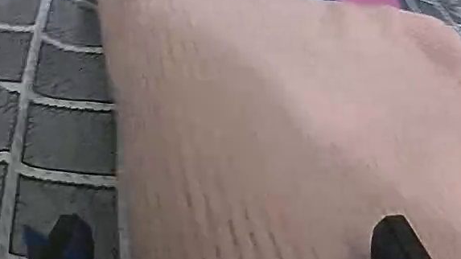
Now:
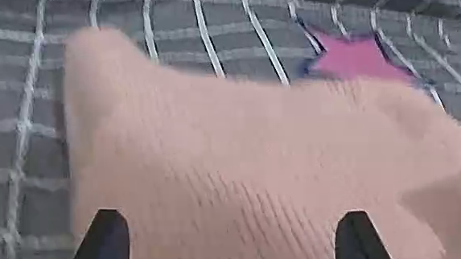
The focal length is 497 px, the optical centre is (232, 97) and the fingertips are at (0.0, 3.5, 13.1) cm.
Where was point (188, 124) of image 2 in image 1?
[226, 13]
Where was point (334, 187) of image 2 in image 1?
[364, 104]
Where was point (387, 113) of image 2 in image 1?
[417, 43]
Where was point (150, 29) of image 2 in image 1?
out of view
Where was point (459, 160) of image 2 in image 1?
out of view
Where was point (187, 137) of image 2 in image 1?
[224, 26]
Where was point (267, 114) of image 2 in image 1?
[304, 22]
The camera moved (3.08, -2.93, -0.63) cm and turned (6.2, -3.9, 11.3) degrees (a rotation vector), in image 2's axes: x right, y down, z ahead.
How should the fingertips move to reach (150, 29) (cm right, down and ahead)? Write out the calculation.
Same point in image 1: out of view, so can't triangulate
Estimated depth ~ 37.7 cm
Right of the camera ~ -6.4 cm
Down from the camera ~ -5.2 cm
From the fingertips = (right, down, depth) - fingertips = (-6.4, -5.2, 37.7) - (0.0, 3.5, 13.1) = (-6.4, -8.7, 24.6) cm
Between the fingers? no
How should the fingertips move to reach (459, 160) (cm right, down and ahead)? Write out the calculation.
Same point in image 1: out of view, so can't triangulate
Estimated depth ~ 22.9 cm
Right of the camera ~ 11.4 cm
Down from the camera ~ 3.2 cm
From the fingertips = (right, down, depth) - fingertips = (11.4, 3.2, 22.9) - (0.0, 3.5, 13.1) = (11.4, -0.3, 9.8) cm
Between the fingers? no
